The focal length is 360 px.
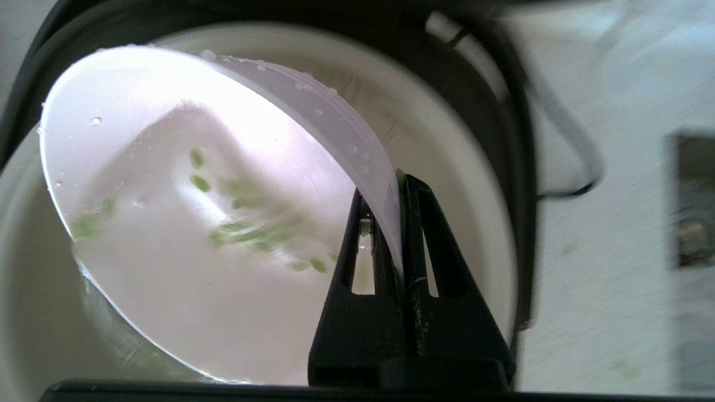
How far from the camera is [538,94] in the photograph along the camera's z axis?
13.50 inches
